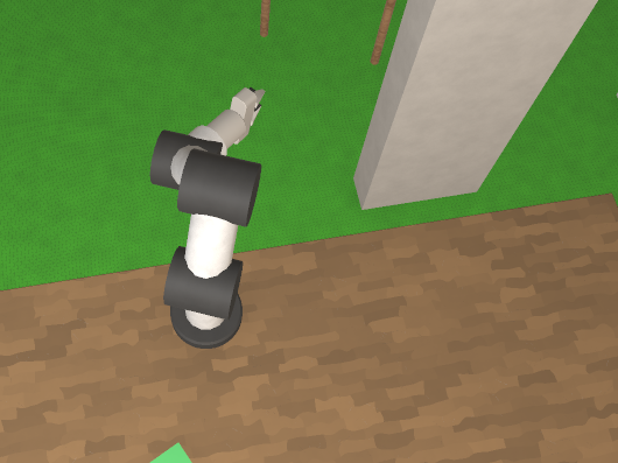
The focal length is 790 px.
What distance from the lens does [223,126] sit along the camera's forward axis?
4.936ft

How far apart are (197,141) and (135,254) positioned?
2.953ft

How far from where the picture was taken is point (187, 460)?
135.6cm

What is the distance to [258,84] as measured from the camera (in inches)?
99.96

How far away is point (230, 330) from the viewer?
4.846 ft

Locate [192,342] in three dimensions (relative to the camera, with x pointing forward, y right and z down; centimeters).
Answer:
(146.4, -21.7, 20.8)

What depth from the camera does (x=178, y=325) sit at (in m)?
1.47

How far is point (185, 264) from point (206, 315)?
0.13 metres

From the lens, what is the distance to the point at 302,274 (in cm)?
157.4

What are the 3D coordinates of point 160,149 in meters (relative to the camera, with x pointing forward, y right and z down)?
(1.426, -0.273, -0.150)

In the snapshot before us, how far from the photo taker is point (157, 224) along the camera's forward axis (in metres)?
2.31

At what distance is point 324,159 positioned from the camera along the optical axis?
8.033 feet

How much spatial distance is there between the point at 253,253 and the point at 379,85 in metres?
1.17

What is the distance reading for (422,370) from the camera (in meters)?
1.52

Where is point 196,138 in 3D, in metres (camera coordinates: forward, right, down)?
(1.462, -0.211, -0.175)
